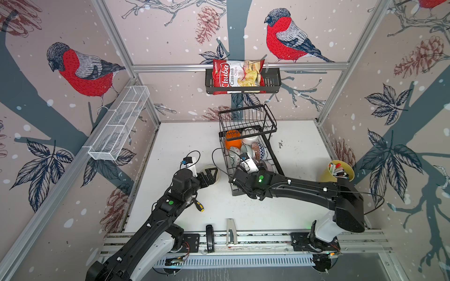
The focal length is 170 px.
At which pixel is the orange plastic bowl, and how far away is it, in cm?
(233, 138), 81.7 cm
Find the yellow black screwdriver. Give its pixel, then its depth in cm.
(199, 206), 83.0 cm
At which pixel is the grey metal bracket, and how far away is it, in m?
(230, 223), 0.778 m
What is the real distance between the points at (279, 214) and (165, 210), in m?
0.558
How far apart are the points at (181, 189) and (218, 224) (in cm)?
32.7
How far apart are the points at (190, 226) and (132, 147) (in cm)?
55.3
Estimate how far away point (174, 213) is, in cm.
55.6
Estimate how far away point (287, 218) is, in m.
0.827
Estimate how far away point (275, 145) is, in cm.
109.8
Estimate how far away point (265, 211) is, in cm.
84.4
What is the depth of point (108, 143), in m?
0.716
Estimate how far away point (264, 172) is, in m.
0.595
